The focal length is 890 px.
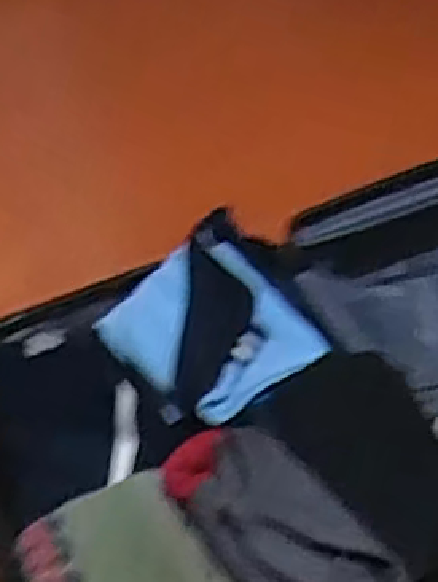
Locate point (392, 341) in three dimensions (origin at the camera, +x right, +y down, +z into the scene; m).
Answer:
(0.212, 0.062, 1.081)

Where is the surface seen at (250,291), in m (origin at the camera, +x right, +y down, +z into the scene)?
(0.034, 0.001, 0.945)

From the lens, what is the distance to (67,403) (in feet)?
2.962

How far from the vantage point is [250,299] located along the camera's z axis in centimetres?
94.1

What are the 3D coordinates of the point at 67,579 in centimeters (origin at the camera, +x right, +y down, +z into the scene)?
(-13.3, 25.5, 76.9)

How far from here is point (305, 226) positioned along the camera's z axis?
3.754ft

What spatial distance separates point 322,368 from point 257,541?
21.1 centimetres

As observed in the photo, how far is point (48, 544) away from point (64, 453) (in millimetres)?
117

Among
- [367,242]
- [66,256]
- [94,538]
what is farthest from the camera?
[66,256]

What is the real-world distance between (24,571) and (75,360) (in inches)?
8.81

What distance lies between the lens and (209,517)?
0.759 m

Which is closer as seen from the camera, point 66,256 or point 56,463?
point 56,463

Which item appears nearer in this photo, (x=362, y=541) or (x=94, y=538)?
(x=362, y=541)

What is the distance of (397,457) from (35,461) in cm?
36.0

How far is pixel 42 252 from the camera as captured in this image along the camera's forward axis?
160.1 centimetres

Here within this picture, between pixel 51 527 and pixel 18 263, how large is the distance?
0.858 m

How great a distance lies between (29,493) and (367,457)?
33.9cm

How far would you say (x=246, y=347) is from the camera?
0.913 meters

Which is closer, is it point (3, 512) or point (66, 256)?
point (3, 512)

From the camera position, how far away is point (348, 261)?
1187 mm

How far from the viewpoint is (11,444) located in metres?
0.888

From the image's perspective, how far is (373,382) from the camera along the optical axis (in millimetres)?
885

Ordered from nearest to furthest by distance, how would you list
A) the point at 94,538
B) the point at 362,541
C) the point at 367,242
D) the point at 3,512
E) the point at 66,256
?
the point at 362,541 → the point at 94,538 → the point at 3,512 → the point at 367,242 → the point at 66,256
